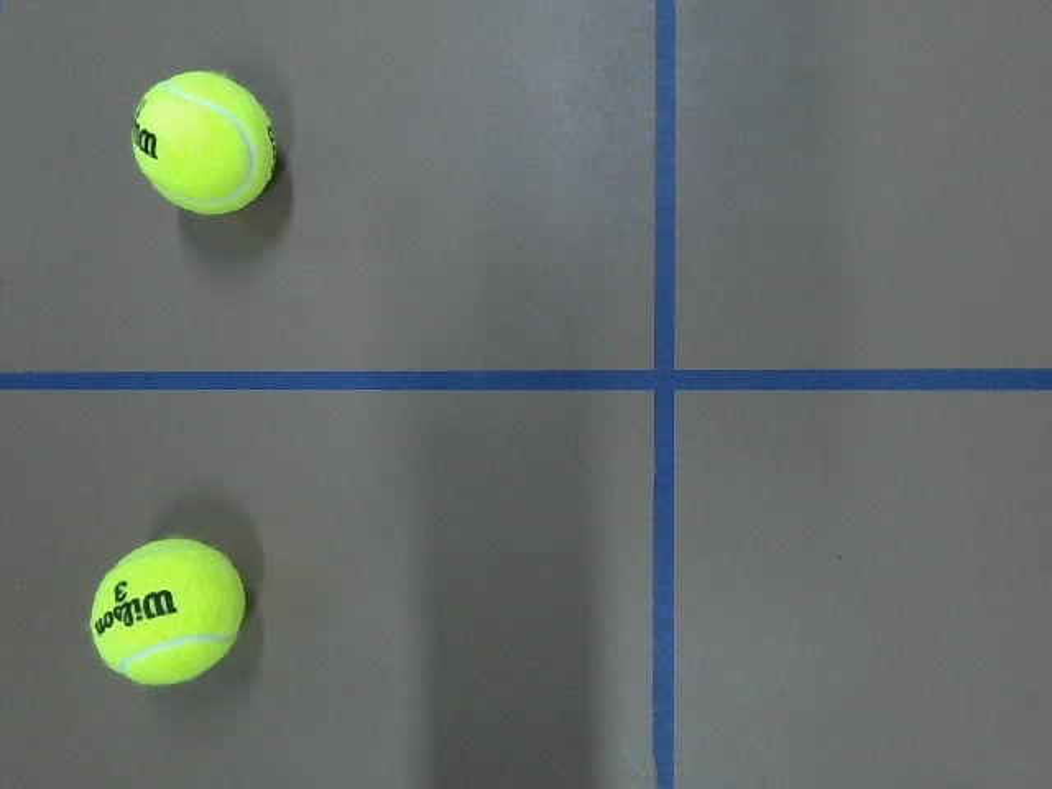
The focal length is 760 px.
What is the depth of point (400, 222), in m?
0.41
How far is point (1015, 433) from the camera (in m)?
0.35
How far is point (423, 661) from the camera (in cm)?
38.7
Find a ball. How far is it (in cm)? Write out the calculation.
Position in the image: (170, 604)
Edge pixels: (102, 579), (232, 643)
Size in pixels = sqrt((232 - 102)**2 + (643 - 579)**2) = 145 px
Physical size ~ 6.7 cm
Distance from the camera = focal length * physical size / size in pixels = 760 * 6.7 / 145 = 35.1 cm
